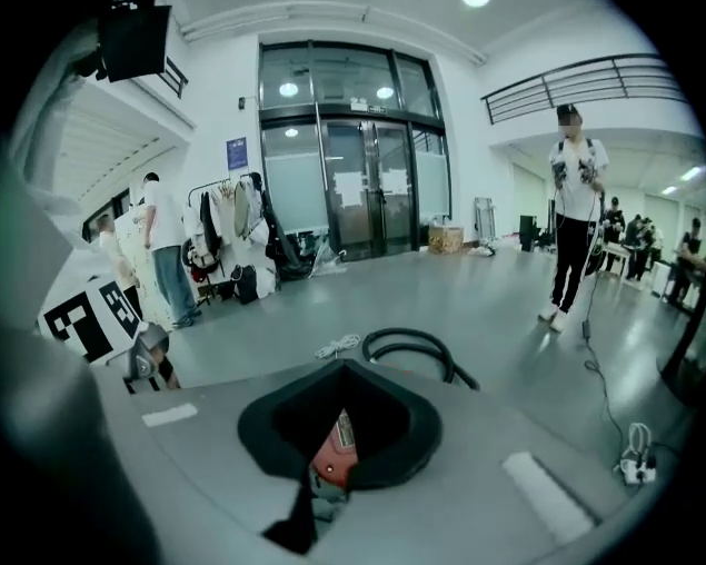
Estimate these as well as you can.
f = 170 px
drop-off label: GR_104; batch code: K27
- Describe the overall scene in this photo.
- A fisheye view shows a bright, white-walled indoor space with a smooth greenish-grey floor and tall glass doors at the back. Several people are standing around, and clothes hang on a rack near the left wall. In the foreground is a grey surface with a black-rimmed opening that has something red inside it.
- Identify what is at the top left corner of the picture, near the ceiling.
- It is a dark, flat panel that looks like a screen.
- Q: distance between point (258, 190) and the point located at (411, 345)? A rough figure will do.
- 2.4 m
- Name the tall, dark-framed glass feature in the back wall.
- Glass double doors
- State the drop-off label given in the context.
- GR_104
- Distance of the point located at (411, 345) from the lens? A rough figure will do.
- 1.0 m
